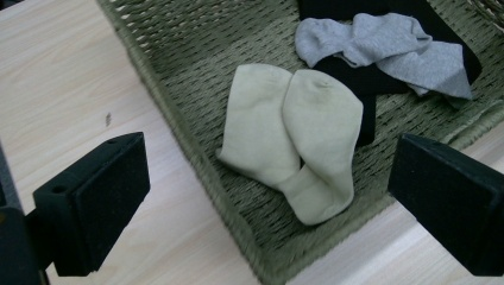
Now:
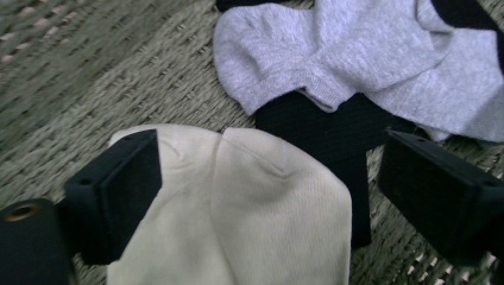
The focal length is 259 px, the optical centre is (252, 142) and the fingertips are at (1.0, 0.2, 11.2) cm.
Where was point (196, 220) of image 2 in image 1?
[274, 111]
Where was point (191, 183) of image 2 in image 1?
[275, 93]
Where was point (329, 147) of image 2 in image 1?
[354, 86]
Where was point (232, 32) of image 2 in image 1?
[307, 25]
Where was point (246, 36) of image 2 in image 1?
[314, 27]
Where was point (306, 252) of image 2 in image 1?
[334, 129]
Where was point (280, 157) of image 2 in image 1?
[325, 83]
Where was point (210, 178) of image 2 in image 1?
[286, 91]
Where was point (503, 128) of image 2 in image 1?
[461, 90]
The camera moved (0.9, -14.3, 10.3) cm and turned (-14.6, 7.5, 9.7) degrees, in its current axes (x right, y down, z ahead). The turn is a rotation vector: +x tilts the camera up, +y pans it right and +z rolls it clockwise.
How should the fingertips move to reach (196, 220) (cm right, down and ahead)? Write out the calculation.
Match in image 1: (274, 111)
Lens distortion: small
With the camera's turn undone = (274, 111) rotated by (14.6, -7.5, -9.7) degrees = (229, 40)
Disparity in y = 40 - 220 = -180 px
Pixels from centre = 40 - 142 = -102 px
Depth = (focal length · move down - pixels from centre · move ahead) / disparity = (259 · (-14.3) - (-102) · 10.3) / (-180) = (-3703.7 - (-1050.6)) / (-180) = -2653.1 / (-180) = 14.7 cm
Right of the camera = (x - centre x) · depth / focal length = (196 - 252) · 14.7 / 259 = -3.2 cm
Down from the camera = (y - centre y) · depth / focal length = (220 - 142) · 14.7 / 259 = 4.4 cm
From the fingertips = (right, down, depth) - fingertips = (-3.2, 4.4, 14.7) - (1.0, 0.2, 11.2) = (-4.2, 4.2, 3.5) cm
Between the fingers? no
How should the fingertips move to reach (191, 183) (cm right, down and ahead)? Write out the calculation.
Match in image 1: (275, 93)
Lens distortion: small
With the camera's turn undone = (275, 93) rotated by (14.6, -7.5, -9.7) degrees = (226, 19)
Disparity in y = 19 - 183 = -164 px
Pixels from centre = 19 - 142 = -123 px
Depth = (focal length · move down - pixels from centre · move ahead) / disparity = (259 · (-14.3) - (-123) · 10.3) / (-164) = (-3703.7 - (-1266.9)) / (-164) = -2436.8 / (-164) = 14.9 cm
Right of the camera = (x - centre x) · depth / focal length = (191 - 252) · 14.9 / 259 = -3.5 cm
Down from the camera = (y - centre y) · depth / focal length = (183 - 142) · 14.9 / 259 = 2.4 cm
From the fingertips = (right, down, depth) - fingertips = (-3.5, 2.4, 14.9) - (1.0, 0.2, 11.2) = (-4.5, 2.2, 3.7) cm
Between the fingers? no
